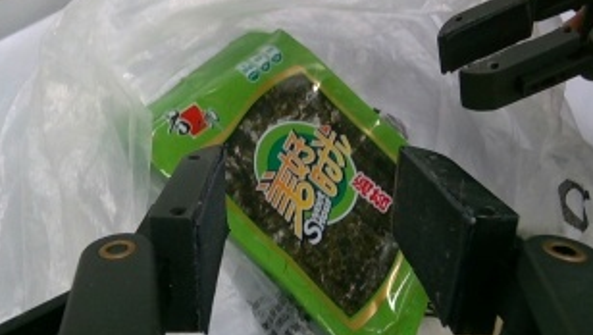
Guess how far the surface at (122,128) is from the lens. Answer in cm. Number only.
17.9
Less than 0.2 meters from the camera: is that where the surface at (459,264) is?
Yes
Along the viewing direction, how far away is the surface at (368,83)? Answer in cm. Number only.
25.0
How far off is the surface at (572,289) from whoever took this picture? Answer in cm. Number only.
6.4
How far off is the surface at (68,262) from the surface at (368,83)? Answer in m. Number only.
0.183
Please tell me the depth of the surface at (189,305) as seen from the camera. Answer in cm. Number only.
7.7
